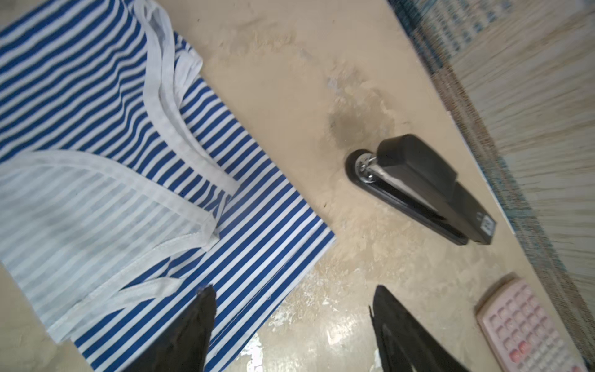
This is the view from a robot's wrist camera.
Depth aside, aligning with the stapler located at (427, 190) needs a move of 4 in to the right and 0 in up.
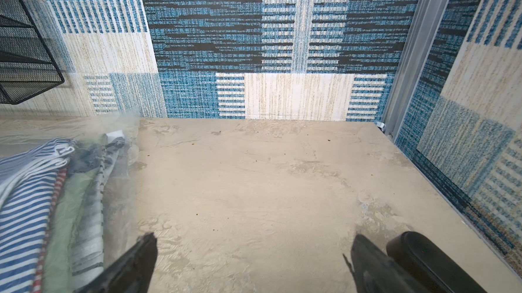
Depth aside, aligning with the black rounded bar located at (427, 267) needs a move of 5 in to the right and 2 in down.
